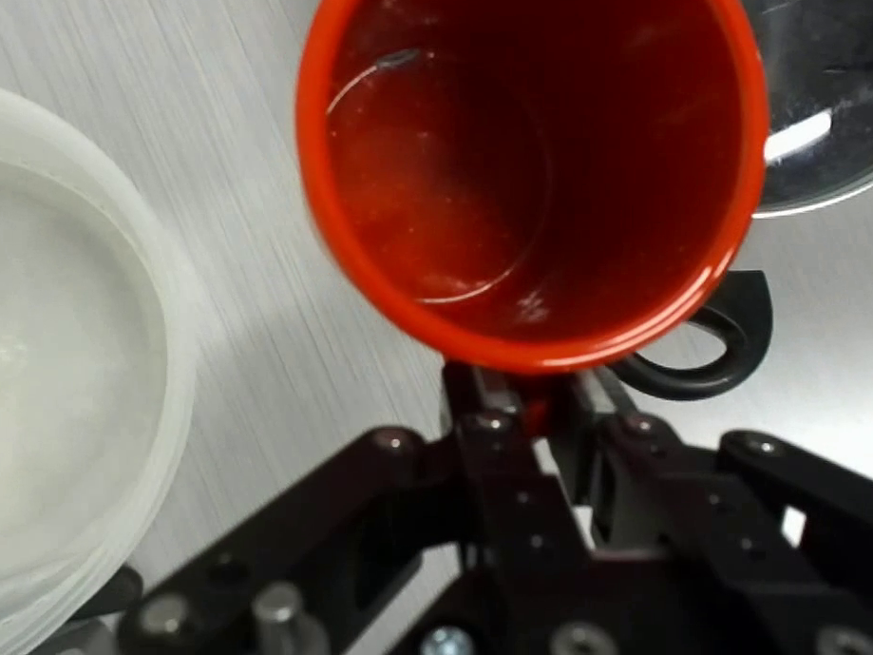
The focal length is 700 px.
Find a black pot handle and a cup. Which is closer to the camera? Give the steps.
Black pot handle: pixel (731, 316), depth ≈ 27.8 cm
Cup: pixel (533, 102), depth ≈ 20.3 cm
Compare the depths: 20.3 < 27.8
Answer: cup
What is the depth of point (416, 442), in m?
0.120
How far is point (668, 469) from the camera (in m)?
0.114
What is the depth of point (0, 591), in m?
0.349
